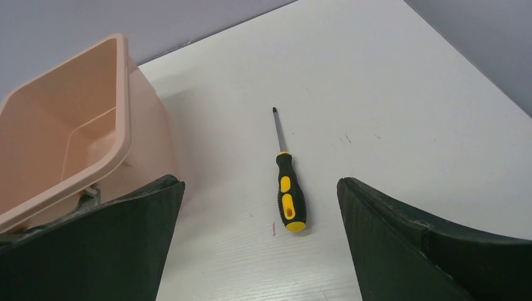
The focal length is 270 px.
Q1. Estimate the straight-line distance from the gripper tips to the screwdriver @ <287, 184>.
A1. 6 in

